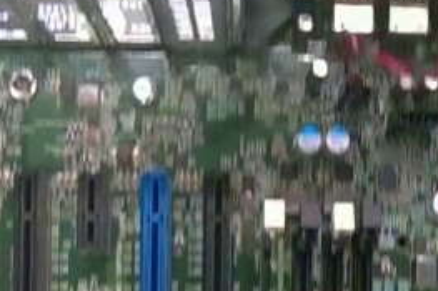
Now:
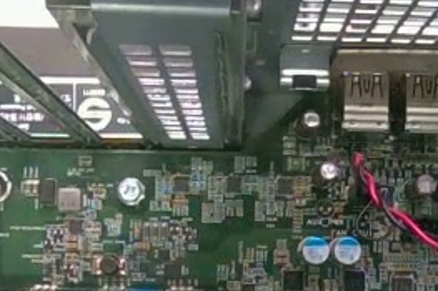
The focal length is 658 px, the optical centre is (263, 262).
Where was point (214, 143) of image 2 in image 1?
[218, 45]
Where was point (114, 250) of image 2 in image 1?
[128, 143]
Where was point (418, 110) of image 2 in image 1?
[400, 10]
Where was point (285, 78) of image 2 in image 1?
out of view
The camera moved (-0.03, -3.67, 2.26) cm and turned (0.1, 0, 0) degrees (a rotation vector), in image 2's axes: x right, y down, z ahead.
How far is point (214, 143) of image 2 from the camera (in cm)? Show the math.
In image 1: (218, 45)
Lens distortion: small
Corrected for the turn = (218, 45) rotated by (-0.1, 0, 0) degrees = (218, 46)
Parallax in y = 46 - 143 = -97 px
Pixels from centre = 46 - 262 = -216 px
Depth = (focal length · move down - pixels from centre · move ahead) / parallax = (658 · (-3.67) - (-216) · 2.26) / (-97) = (-2414.86 - (-488.16)) / (-97) = -1926.7 / (-97) = 19.9 cm
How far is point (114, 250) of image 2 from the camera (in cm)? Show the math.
In image 1: (128, 143)
Lens distortion: small
Corrected for the turn = (128, 143) rotated by (-0.1, 0, 0) degrees = (128, 144)
Parallax in y = 144 - 250 = -106 px
Pixels from centre = 144 - 262 = -118 px
Depth = (focal length · move down - pixels from centre · move ahead) / parallax = (658 · (-3.67) - (-118) · 2.26) / (-106) = (-2414.86 - (-266.68)) / (-106) = -2148.18 / (-106) = 20.3 cm
